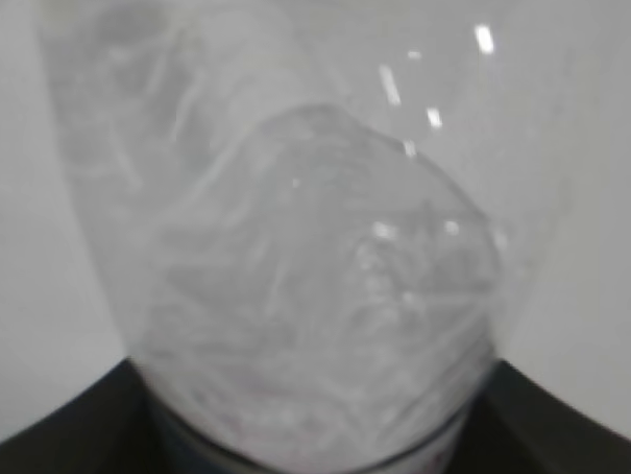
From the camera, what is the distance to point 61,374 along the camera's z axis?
297 mm

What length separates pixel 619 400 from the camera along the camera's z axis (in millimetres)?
268

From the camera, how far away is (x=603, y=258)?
285 millimetres

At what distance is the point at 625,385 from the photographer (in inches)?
10.63

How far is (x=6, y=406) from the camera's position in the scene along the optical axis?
29.8cm
